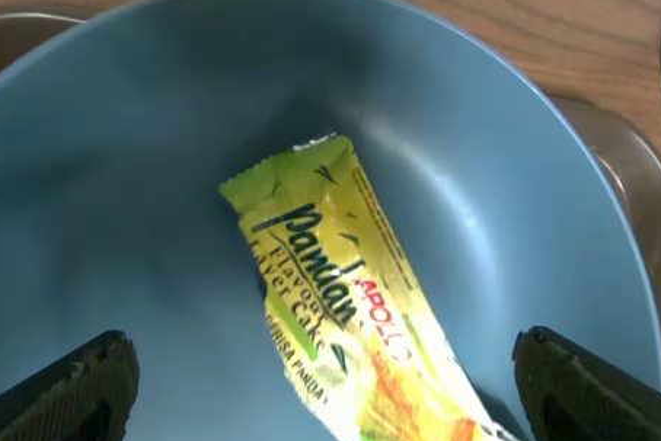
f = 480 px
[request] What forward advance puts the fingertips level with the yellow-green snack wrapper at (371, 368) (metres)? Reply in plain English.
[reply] Measured along the approach axis, the fingertips are short of the yellow-green snack wrapper at (371, 368) by 0.030 metres.
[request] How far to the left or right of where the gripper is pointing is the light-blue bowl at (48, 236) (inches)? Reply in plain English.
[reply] The left/right displacement of the light-blue bowl at (48, 236) relative to the tool tip is 2.8 inches left.
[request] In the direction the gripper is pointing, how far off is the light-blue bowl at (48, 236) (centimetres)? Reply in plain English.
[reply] The light-blue bowl at (48, 236) lies ahead of the gripper tips, along the gripper axis, by 3.4 centimetres.
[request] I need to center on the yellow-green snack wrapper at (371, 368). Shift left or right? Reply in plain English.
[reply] Horizontally, the yellow-green snack wrapper at (371, 368) is offset from the gripper to the right.
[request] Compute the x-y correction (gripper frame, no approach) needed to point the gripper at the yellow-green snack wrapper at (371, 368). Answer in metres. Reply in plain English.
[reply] The sideways and vertical offset from the gripper's axis to the yellow-green snack wrapper at (371, 368) is 0.015 metres right and 0.036 metres down.
